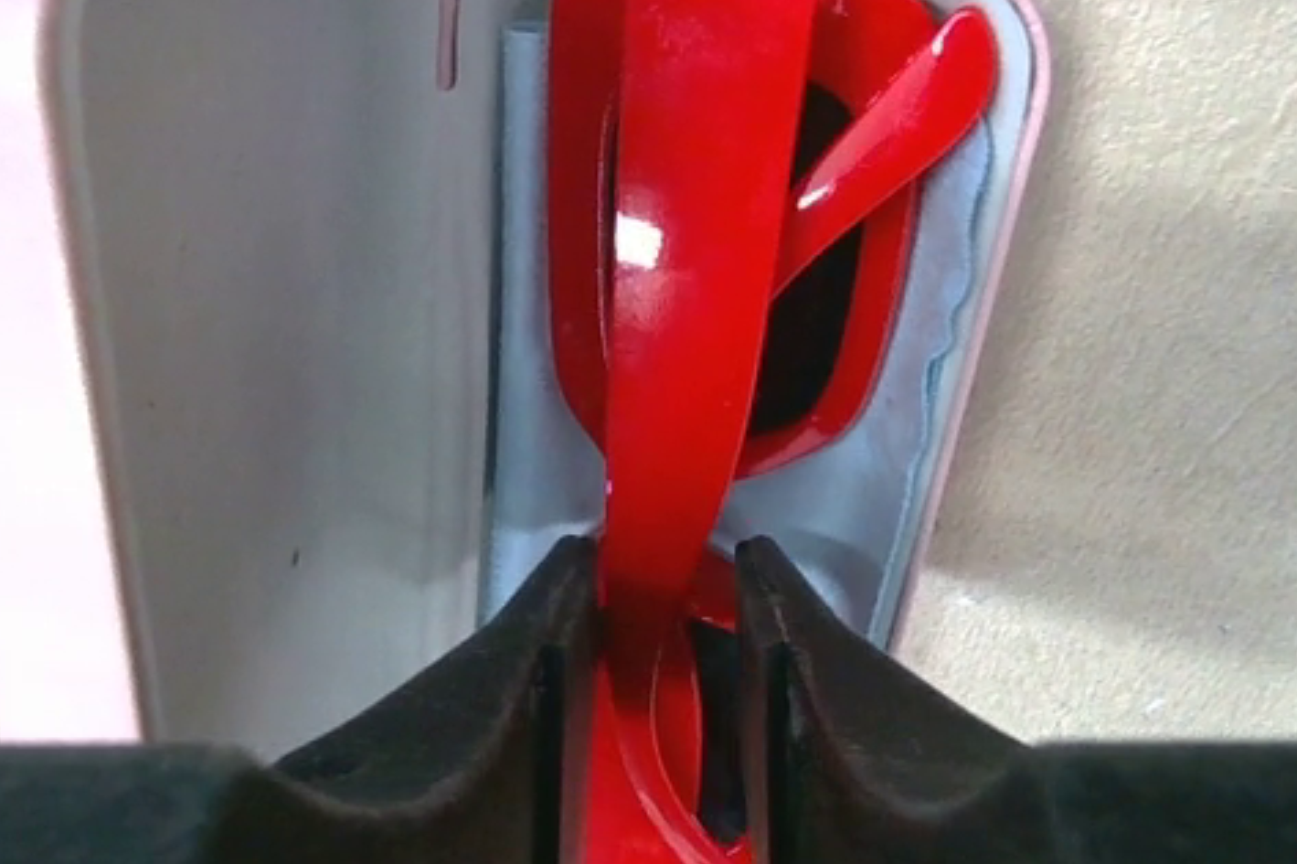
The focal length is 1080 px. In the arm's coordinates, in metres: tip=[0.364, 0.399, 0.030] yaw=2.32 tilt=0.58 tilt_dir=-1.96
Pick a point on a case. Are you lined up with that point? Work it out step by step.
Case: pixel (204, 127)
Where the gripper would land: (668, 559)
Error right in the image ~ -0.018 m
Error up in the image ~ 0.063 m
Image right, in the arm's axes = (cos(yaw), sin(yaw)) = (cos(2.32), sin(2.32)) = (-0.681, 0.732)
Image up, in the arm's axes = (-sin(yaw), cos(yaw)) = (-0.732, -0.681)
Move = error right * image right + error up * image up = -0.018 * (-0.681, 0.732) + 0.063 * (-0.732, -0.681) = (-0.034, -0.056) m
Target = tip + move = (0.364, 0.399) + (-0.034, -0.056) = (0.330, 0.343) m
Length of the move = sqrt((-0.034)**2 + (-0.056)**2) = 0.066 m
Lined up (within 0.02 m)? 0.066 >= 0.02, so no
